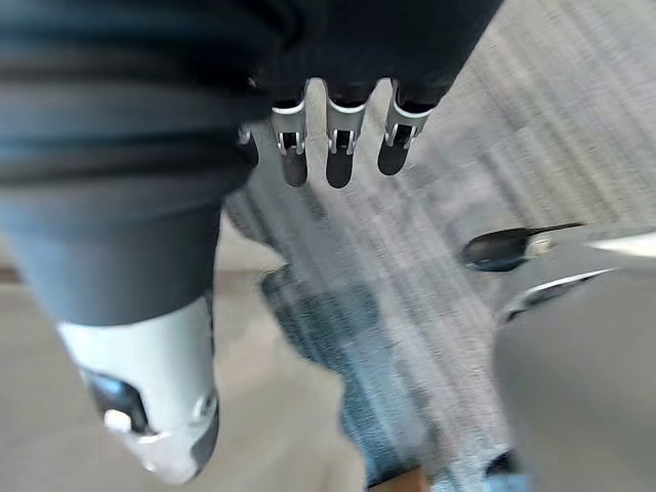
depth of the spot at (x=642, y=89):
51 cm
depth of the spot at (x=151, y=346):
6 cm
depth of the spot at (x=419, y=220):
60 cm
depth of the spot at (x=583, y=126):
53 cm
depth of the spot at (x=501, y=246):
51 cm
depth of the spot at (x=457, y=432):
56 cm
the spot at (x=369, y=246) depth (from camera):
62 cm
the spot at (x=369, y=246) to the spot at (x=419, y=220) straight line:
11 cm
